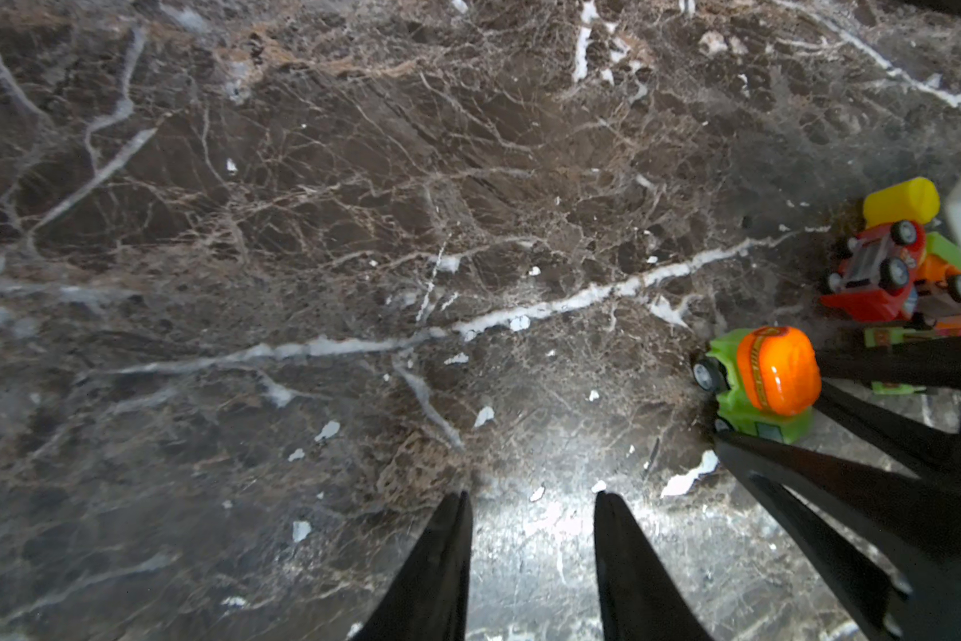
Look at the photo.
1. How far ahead of the fingertips is the bright glare at 547,523, measured along the gripper's pointing direction, in cm?
approximately 3.3 cm
2. For this frame, decide whether the end effector is aligned with the bright glare at 547,523 to within 3 cm.
nope
